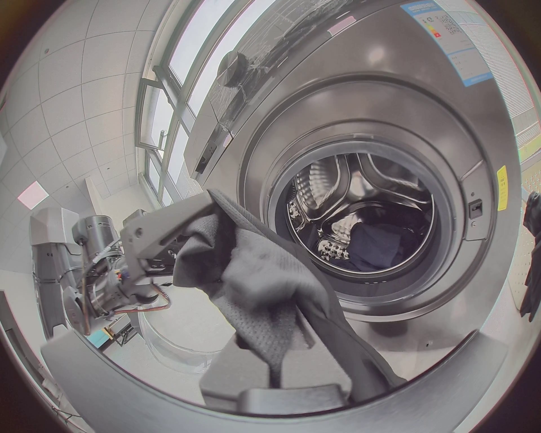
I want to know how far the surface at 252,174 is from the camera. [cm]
26.4

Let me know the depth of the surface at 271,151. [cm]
22.0

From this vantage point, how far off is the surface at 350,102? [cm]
12.6

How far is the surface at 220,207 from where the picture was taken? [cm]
10.1

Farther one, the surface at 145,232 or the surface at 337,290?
surface at 337,290

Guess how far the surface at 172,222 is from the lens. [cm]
8.6

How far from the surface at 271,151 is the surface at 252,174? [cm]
6.1

